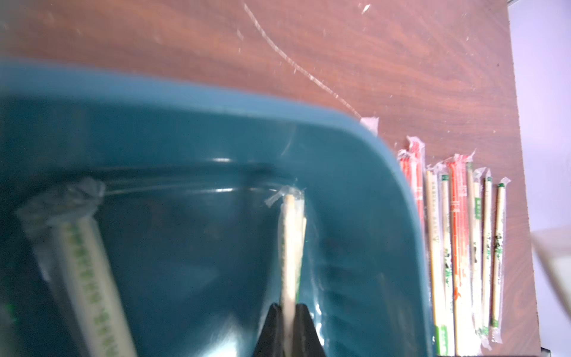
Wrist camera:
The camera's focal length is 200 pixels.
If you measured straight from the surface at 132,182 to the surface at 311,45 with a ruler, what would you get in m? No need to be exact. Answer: 0.14
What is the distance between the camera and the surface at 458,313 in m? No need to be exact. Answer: 0.22
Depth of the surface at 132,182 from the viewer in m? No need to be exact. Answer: 0.09
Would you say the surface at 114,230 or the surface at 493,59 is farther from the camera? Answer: surface at 493,59
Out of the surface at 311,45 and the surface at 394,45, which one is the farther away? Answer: surface at 394,45
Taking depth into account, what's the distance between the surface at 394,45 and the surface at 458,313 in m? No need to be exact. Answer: 0.27
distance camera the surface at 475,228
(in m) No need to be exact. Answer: 0.25
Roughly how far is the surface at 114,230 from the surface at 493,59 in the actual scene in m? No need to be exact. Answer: 0.53
